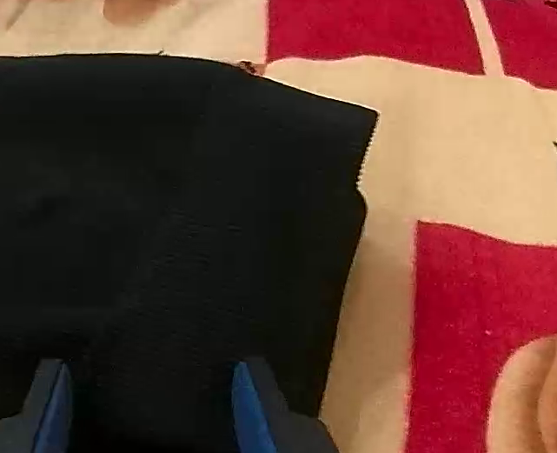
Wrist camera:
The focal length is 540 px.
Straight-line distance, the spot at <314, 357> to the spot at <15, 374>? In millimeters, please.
75 millimeters.
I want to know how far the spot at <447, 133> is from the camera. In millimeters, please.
236 millimeters.
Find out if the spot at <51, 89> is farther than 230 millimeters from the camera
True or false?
False.
